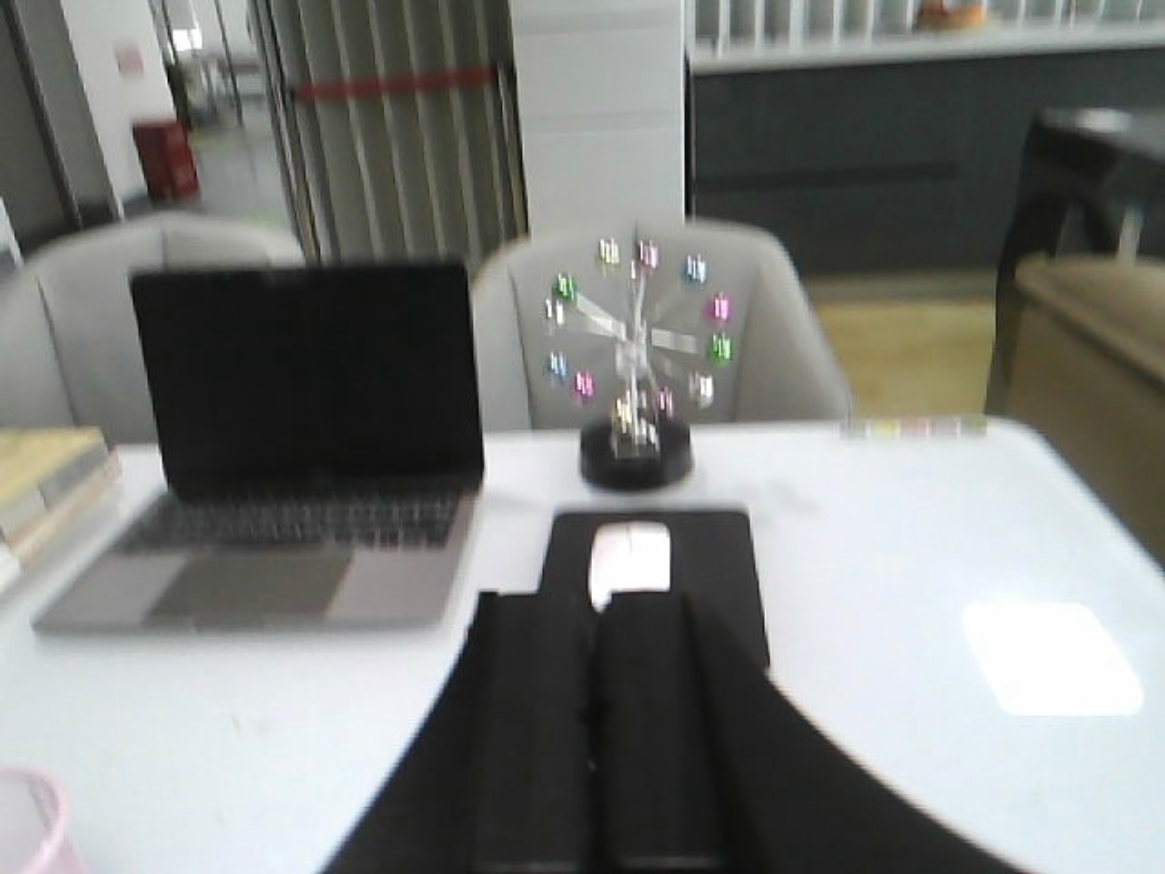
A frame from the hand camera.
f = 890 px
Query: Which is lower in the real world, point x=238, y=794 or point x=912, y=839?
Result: point x=238, y=794
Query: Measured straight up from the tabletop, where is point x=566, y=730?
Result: 34.9 centimeters
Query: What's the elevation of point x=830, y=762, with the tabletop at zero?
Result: 35.1 centimeters
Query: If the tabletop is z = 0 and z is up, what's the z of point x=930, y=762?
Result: 0.0 centimeters
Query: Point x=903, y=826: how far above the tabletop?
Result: 35.2 centimeters
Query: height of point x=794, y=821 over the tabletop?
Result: 35.2 centimeters
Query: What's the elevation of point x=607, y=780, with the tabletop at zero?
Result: 34.7 centimeters
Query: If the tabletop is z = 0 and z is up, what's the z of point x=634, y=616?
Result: 34.6 centimeters
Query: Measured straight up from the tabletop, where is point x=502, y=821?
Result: 35.1 centimeters
